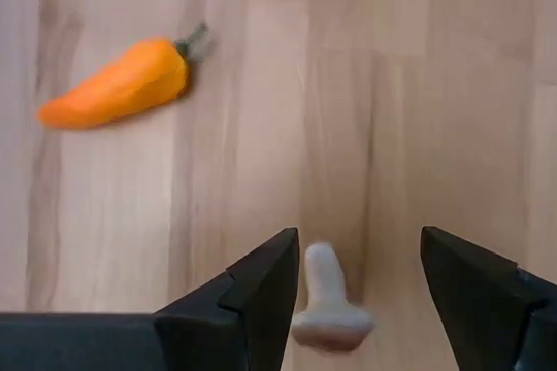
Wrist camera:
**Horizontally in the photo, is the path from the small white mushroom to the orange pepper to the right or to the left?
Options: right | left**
left

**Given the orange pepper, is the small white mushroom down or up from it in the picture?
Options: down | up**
down

